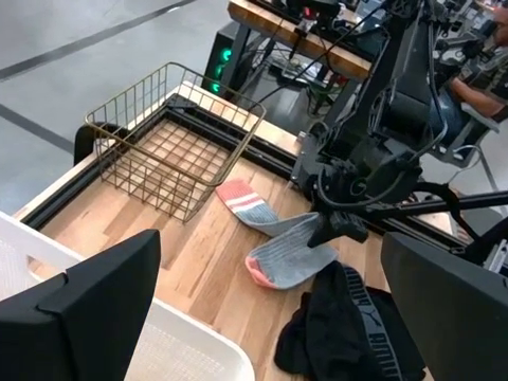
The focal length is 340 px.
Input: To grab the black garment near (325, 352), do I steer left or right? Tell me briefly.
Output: To reach the black garment near (325, 352), the hand has to go right.
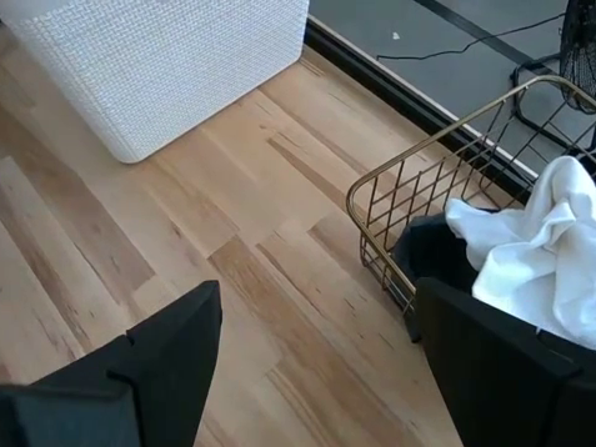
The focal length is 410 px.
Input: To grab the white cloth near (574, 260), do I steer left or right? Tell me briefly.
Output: To reach the white cloth near (574, 260), the hand has to go right.
